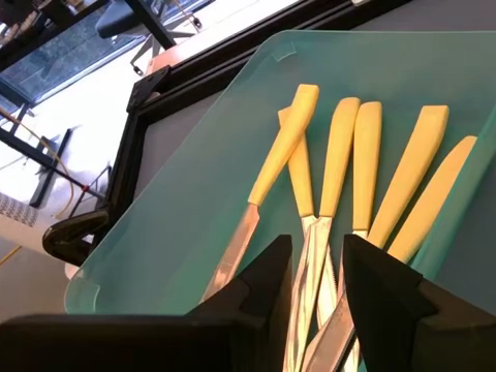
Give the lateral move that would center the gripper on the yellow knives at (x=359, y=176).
4.0 cm right.
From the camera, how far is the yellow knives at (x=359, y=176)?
22.8 cm.
